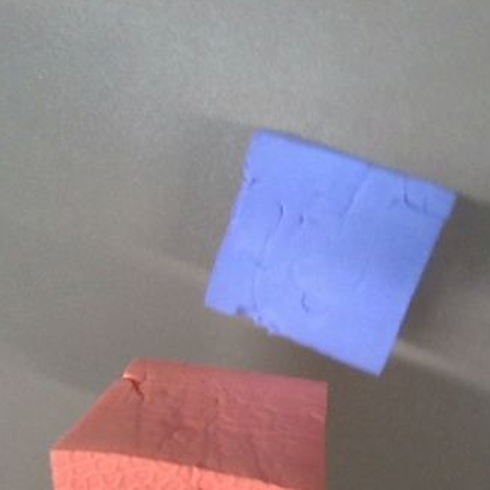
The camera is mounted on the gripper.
Input: Which side of the purple-blue cube seen at <330, 239> is the orange block seen at <189, 475> on, left or right?
(1) left (2) right
Output: 1
Input: If the camera were centred on the purple-blue cube seen at <330, 239> and should pan to centre the orange block seen at <189, 475>, which pan direction would be an error, left or right?
(1) right (2) left
Output: 1
Input: Rejecting the object shown higher in the frame, which of the orange block seen at <189, 475> or the purple-blue cube seen at <330, 239> would be chosen?
(1) the orange block (2) the purple-blue cube
Output: 1
